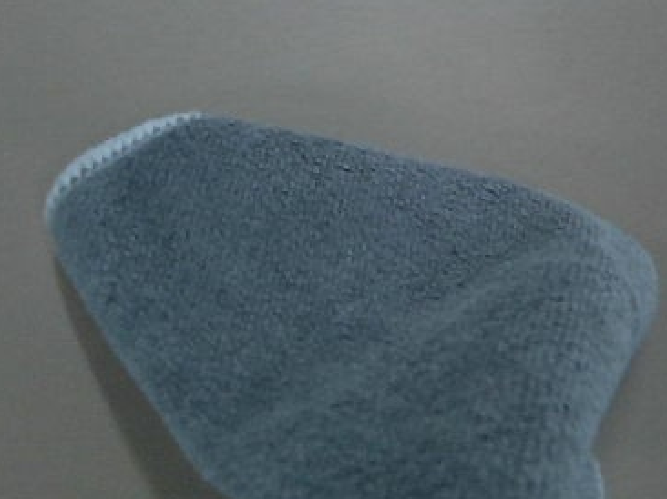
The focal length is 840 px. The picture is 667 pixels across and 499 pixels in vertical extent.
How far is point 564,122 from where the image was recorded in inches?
8.97

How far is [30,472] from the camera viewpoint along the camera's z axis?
0.22 metres

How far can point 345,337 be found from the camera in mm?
198

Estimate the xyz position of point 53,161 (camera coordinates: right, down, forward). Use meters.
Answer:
(-0.072, -0.023, 0.225)

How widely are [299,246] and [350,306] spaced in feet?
0.07

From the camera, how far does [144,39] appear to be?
0.754 feet

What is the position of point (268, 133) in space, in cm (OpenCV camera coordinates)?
(-1.7, -3.0, 22.0)

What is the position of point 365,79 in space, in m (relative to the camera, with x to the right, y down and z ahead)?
(0.009, -0.047, 0.229)

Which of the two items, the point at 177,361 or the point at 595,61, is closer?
the point at 177,361

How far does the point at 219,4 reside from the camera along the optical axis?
23.1 cm

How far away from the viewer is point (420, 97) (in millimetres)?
228

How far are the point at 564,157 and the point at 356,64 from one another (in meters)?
0.06

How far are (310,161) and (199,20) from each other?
0.171 feet

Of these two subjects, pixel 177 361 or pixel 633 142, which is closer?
pixel 177 361

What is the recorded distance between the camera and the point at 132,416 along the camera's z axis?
0.712 ft

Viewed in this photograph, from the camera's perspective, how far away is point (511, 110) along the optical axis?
22.8 cm

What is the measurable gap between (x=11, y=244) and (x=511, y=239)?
12.5cm

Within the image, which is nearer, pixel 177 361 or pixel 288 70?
pixel 177 361

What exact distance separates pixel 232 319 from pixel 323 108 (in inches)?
2.47

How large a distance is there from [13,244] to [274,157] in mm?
68

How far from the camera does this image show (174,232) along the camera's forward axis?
21.3 centimetres
